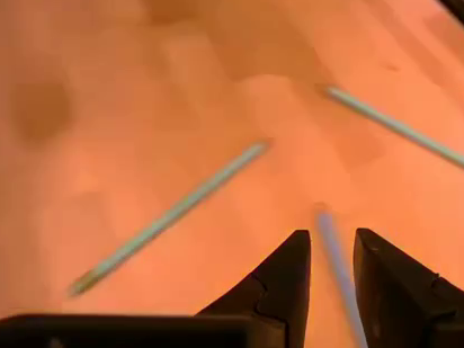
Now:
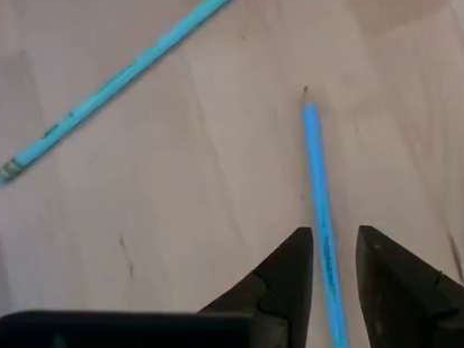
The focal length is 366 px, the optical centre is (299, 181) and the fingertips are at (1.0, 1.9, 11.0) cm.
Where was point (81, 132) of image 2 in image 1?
[151, 246]
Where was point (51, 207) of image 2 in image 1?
[125, 307]
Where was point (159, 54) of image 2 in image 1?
[212, 187]
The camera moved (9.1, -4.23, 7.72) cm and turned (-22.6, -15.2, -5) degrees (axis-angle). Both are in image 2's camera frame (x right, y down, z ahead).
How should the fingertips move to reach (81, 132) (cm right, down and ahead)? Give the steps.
Match in image 1: (151, 246)
Lens distortion: small
With the camera's turn undone = (151, 246) rotated by (22.6, 15.2, 5) degrees = (256, 91)
Shift in x = 256 - 81 = 175 px
Pixels from centre = 256 - 299 = -43 px
Depth = (focal length × move right - pixels from centre × move ahead) / shift = (366 × 9.1 - (-43) × 7.72) / 175 = (3330.6 - (-331.96)) / 175 = 3662.56 / 175 = 20.9 cm
Right of the camera ≈ -12.6 cm
Down from the camera ≈ -2.8 cm
From the fingertips = (right, down, depth) - fingertips = (-12.6, -2.8, 20.9) - (1.0, 1.9, 11.0) = (-13.6, -4.7, 9.9) cm
Between the fingers? no
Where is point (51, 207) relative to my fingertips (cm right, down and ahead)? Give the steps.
Match in image 1: (125, 307)
Lens distortion: small
With the camera's turn undone = (125, 307) rotated by (22.6, 15.2, 5) degrees = (236, 144)
Shift in x = 236 - 51 = 185 px
Pixels from centre = 236 - 299 = -63 px
Depth = (focal length × move right - pixels from centre × move ahead) / shift = (366 × 9.1 - (-63) × 7.72) / 185 = (3330.6 - (-486.36)) / 185 = 3816.96 / 185 = 20.6 cm
Right of the camera ≈ -14.2 cm
Down from the camera ≈ 1.5 cm
From the fingertips = (right, down, depth) - fingertips = (-14.2, 1.5, 20.6) - (1.0, 1.9, 11.0) = (-15.2, -0.4, 9.6) cm
Between the fingers? no
